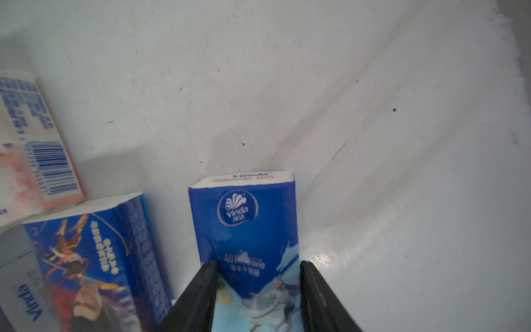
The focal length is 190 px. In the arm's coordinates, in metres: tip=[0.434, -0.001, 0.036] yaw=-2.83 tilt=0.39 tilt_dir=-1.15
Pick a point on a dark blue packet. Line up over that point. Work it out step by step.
Dark blue packet: at (244, 224)
Spot straight below the gripper: (260, 272)
Gap right in the image ≈ -0.007 m
Gap up in the image ≈ 0.028 m
Image right, in the arm's axes = (cos(yaw), sin(yaw)) = (cos(-2.83), sin(-2.83)) = (-0.952, -0.307)
Image up, in the arm's axes = (-sin(yaw), cos(yaw)) = (0.307, -0.952)
Move = gap right × image right + gap up × image up = -0.007 × (-0.952, -0.307) + 0.028 × (0.307, -0.952) = (0.015, -0.025) m
New position = tip + move = (0.434, -0.001) + (0.015, -0.025) = (0.449, -0.026) m
Distance to move = √(0.015² + (-0.025)²) = 0.029 m
Lined up before moving (within 0.02 m)? 0.029 ≥ 0.02, so no
